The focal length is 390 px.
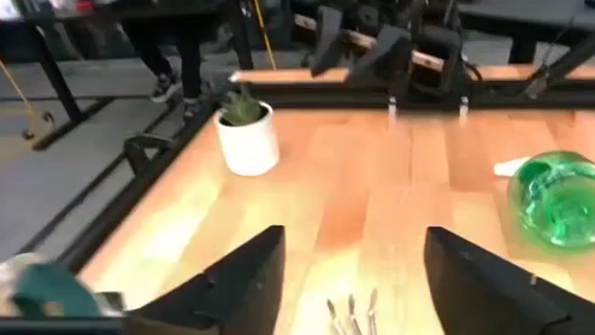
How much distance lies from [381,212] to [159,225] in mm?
257

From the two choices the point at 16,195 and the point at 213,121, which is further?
the point at 16,195

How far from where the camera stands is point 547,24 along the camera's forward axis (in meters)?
0.71

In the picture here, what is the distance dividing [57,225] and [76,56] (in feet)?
8.57

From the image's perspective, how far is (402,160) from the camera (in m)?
0.51

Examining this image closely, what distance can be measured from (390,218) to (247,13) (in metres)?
2.11

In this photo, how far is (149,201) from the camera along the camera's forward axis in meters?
0.50

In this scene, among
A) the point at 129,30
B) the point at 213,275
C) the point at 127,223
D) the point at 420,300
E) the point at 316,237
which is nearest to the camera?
the point at 213,275

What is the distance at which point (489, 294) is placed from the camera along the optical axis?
0.231ft

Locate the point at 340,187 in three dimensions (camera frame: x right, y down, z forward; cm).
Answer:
(5.3, 2.5, 47.8)

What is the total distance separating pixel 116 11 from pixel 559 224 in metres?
2.12

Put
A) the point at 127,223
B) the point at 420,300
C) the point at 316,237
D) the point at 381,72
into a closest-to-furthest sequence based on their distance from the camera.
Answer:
the point at 420,300, the point at 381,72, the point at 316,237, the point at 127,223

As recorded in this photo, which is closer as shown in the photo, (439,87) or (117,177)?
(439,87)

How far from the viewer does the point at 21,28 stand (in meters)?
2.32

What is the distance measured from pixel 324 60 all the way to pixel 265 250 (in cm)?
31.7

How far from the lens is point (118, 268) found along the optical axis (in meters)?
0.42

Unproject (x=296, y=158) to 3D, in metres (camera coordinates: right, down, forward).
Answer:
(0.000, -0.012, 0.543)

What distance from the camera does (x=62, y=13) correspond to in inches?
81.17

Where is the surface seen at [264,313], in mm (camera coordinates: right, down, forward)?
(-7, 31, 82)

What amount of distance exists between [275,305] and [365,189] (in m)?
0.38

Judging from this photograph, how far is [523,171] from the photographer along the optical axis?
0.35m

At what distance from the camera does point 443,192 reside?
1.452 ft

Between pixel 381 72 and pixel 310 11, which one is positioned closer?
pixel 381 72
